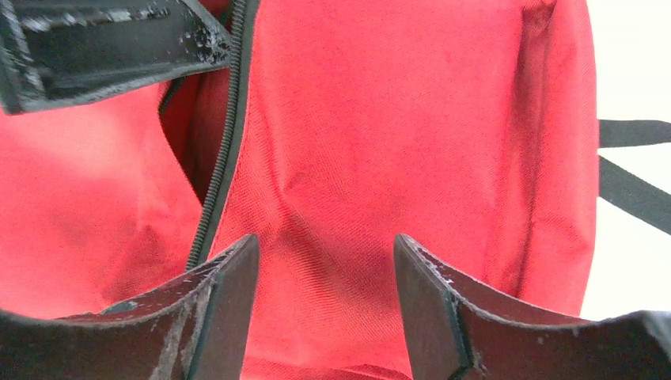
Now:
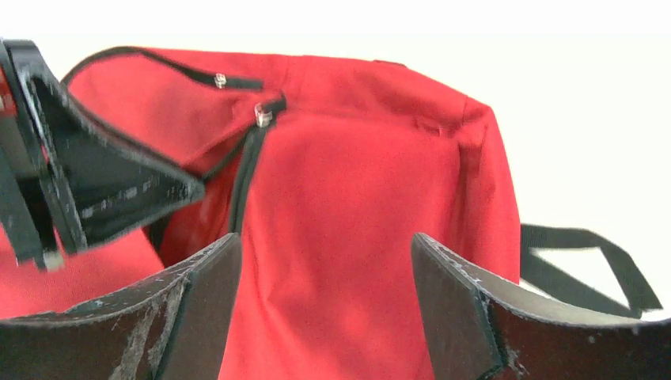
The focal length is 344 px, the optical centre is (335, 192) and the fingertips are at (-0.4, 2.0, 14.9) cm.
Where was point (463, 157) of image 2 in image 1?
[526, 20]
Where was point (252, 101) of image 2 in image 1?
out of view
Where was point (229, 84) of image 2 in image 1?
out of view
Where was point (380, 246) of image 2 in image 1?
[422, 134]
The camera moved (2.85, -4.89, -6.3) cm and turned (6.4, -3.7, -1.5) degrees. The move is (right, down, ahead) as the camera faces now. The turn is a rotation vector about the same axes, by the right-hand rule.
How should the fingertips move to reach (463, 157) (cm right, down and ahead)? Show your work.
In image 1: (526, 20)
Lens distortion: small
Corrected for the turn = (526, 20) rotated by (-6.4, 3.7, 1.5) degrees = (550, 65)
Disparity in y = 65 - 157 = -92 px
Pixels from centre = 65 - 192 = -127 px
Depth = (focal length * move down - pixels from centre * move ahead) / disparity = (344 * (-4.89) - (-127) * (-6.3)) / (-92) = (-1682.16 - 800.1) / (-92) = -2482.26 / (-92) = 27.0 cm
Right of the camera = (x - centre x) * depth / focal length = (463 - 335) * 27.0 / 344 = 10.0 cm
Down from the camera = (y - centre y) * depth / focal length = (157 - 192) * 27.0 / 344 = -2.7 cm
Offset = (right, down, depth) - fingertips = (10.0, -2.7, 27.0) - (-0.4, 2.0, 14.9) = (10.4, -4.7, 12.1) cm
Between the fingers? no
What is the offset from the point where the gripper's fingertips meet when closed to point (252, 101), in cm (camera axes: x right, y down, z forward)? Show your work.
In image 1: out of view, so can't triangulate
Depth: about 26.6 cm
Right of the camera = (x - centre x) * depth / focal length = (252 - 335) * 26.6 / 344 = -6.4 cm
Down from the camera = (y - centre y) * depth / focal length = (101 - 192) * 26.6 / 344 = -7.0 cm
Offset = (right, down, depth) - fingertips = (-6.4, -7.0, 26.6) - (-0.4, 2.0, 14.9) = (-6.0, -9.0, 11.7) cm
Between the fingers? no
